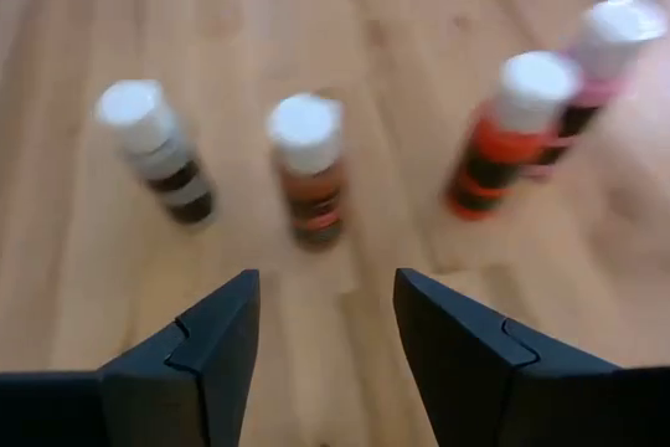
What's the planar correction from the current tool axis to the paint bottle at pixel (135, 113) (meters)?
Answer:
Left by 0.081 meters, then up by 0.037 meters
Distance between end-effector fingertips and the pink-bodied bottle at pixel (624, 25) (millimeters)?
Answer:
168 millimeters
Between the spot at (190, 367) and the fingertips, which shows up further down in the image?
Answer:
The spot at (190, 367)
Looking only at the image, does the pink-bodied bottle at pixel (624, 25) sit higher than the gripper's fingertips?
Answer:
Yes
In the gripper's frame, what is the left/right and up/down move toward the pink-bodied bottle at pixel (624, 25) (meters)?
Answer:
Right by 0.124 meters, then up by 0.073 meters
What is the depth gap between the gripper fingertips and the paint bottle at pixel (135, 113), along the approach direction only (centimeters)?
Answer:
8.4 centimeters
